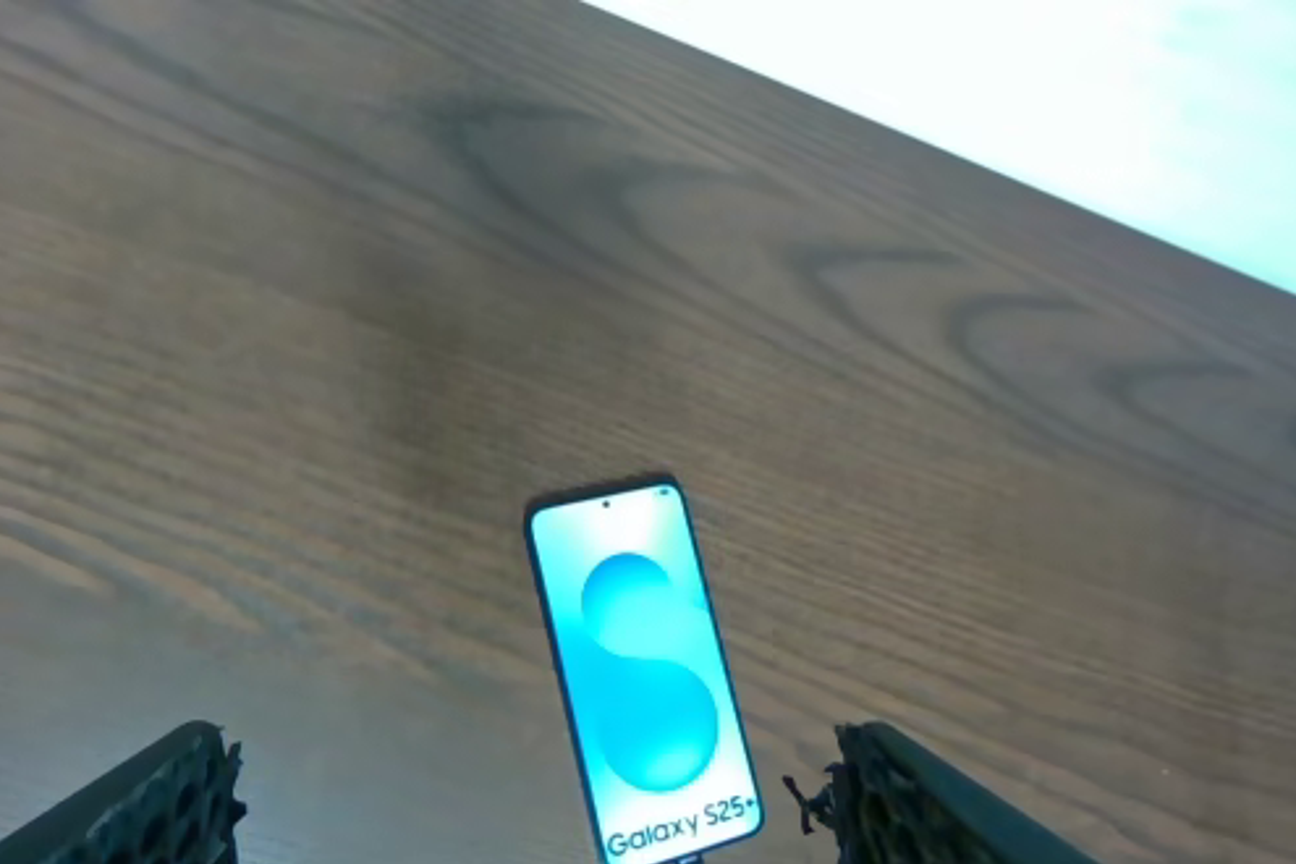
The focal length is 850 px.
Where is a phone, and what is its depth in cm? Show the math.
Location: (668, 784)
Endpoints: (599, 485), (686, 855)
Size in pixels = √((686 - 599)² + (855 - 485)²) = 380 px
Real size ≈ 16.0 cm
Distance from the camera = focal length · real size / size in pixels = 850 · 16.0 / 380 = 35.8 cm
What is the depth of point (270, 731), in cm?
33.4
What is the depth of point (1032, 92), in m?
0.43
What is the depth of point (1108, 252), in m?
0.49
